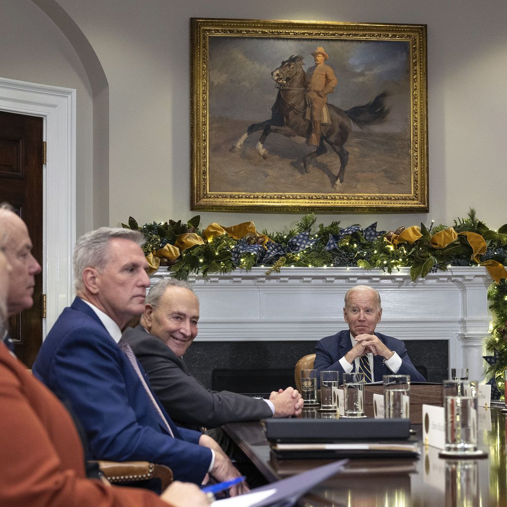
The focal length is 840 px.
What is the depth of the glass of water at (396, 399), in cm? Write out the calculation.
Endpoints: (396, 374), (396, 418)
Real span ~ 11.6 cm
Span in the image = 418 - 374 = 44 px
Distance from the camera = focal length * real span / span in the image = 840 * 11.6 / 44 = 221.5 cm
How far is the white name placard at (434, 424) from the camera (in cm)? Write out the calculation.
Endpoints: (433, 405), (433, 447)
Real span ~ 9.4 cm
Span in the image = 447 - 405 = 42 px
Distance from the camera = focal length * real span / span in the image = 840 * 9.4 / 42 = 188.0 cm
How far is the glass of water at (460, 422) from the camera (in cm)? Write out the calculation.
Endpoints: (463, 378), (462, 457)
Real span ~ 16.6 cm
Span in the image = sqrt((463 - 462)**2 + (457 - 378)**2) = 79 px
Distance from the camera = focal length * real span / span in the image = 840 * 16.6 / 79 = 176.5 cm
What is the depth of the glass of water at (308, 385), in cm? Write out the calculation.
Endpoints: (308, 369), (310, 407)
Real span ~ 14.8 cm
Span in the image = sqrt((310 - 308)**2 + (407 - 369)**2) = 38 px
Distance from the camera = focal length * real span / span in the image = 840 * 14.8 / 38 = 327.2 cm
